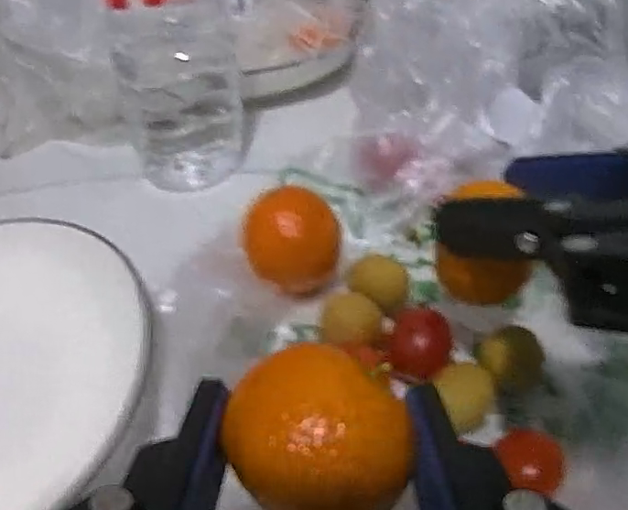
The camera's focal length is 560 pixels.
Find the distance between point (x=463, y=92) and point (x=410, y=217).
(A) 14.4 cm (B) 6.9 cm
B
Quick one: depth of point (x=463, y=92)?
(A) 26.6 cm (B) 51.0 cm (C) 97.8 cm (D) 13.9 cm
A
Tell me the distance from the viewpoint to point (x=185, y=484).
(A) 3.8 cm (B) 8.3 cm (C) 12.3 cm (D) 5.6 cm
B
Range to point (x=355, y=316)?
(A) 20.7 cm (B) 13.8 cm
A
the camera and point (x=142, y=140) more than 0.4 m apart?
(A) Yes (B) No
B
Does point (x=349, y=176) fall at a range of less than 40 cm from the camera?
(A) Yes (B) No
A
